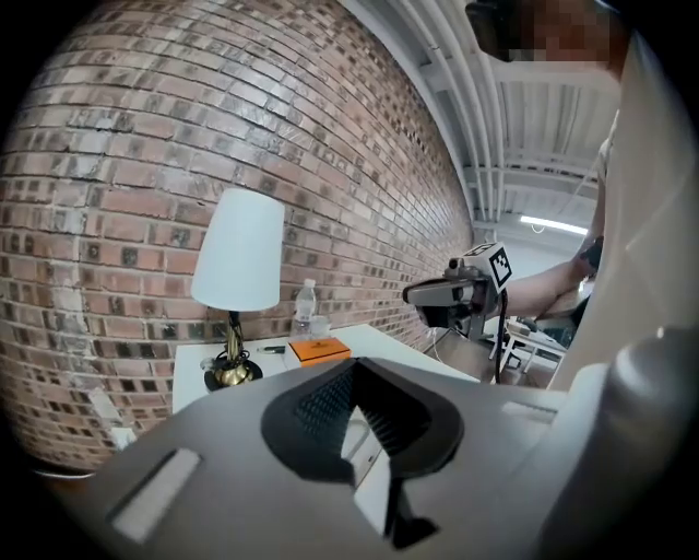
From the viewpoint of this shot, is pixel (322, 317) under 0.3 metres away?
no
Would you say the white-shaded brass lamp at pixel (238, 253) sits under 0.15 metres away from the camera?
no
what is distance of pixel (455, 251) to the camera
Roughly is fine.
2.23 metres
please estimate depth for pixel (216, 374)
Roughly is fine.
0.26 metres
